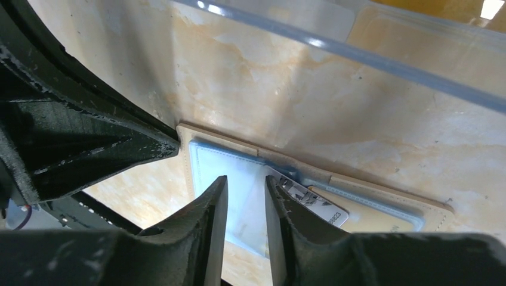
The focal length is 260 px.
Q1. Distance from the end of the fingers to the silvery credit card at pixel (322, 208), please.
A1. 0.047 meters

